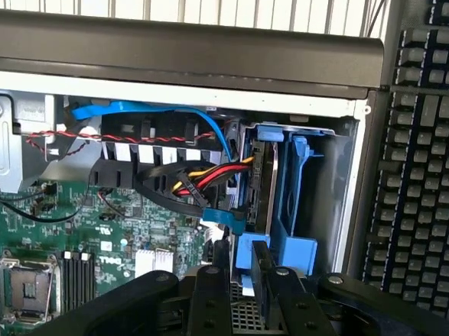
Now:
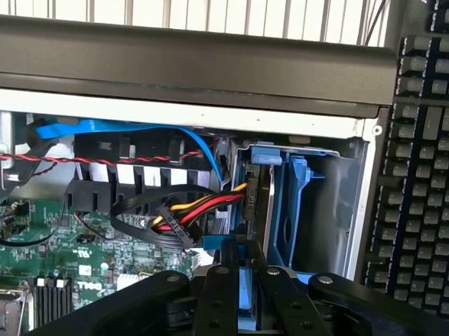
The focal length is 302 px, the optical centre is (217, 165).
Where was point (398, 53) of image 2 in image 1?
[397, 45]
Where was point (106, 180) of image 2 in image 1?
[129, 159]
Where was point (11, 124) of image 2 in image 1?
[53, 105]
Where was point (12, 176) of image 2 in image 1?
[53, 151]
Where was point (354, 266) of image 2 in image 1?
[346, 232]
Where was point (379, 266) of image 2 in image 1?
[378, 246]
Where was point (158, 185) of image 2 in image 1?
[175, 161]
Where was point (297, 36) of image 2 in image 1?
[303, 30]
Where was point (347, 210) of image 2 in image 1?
[342, 183]
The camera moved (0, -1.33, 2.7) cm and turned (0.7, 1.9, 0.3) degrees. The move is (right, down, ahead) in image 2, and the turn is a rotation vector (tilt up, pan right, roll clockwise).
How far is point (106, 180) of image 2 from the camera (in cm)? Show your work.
Same point in image 1: (129, 159)
Lens distortion: small
Without the rotation = (129, 159) rotated by (-0.7, -1.9, -0.3) degrees = (118, 163)
Parallax in y = 163 − 180 = -17 px
Pixels from centre = 163 − 165 = -2 px
Depth = (focal length × move down − pixels from centre × move ahead) ÷ parallax = (302 × (-1.33) − (-2) × 2.7) ÷ (-17) = (-401.66 − (-5.4)) ÷ (-17) = -396.26 ÷ (-17) = 23.3 cm
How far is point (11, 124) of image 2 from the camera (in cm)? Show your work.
Same point in image 1: (53, 105)
Lens distortion: small
Without the rotation = (53, 105) rotated by (-0.7, -1.9, -0.3) degrees = (40, 109)
Parallax in x = 40 − 11 = 29 px
Pixels from centre = 40 − 217 = -177 px
Depth = (focal length × move right − pixels from centre × move ahead) ÷ parallax = (302 × 0 − (-177) × 2.7) ÷ 29 = (0 − (-477.9)) ÷ 29 = 477.9 ÷ 29 = 16.5 cm
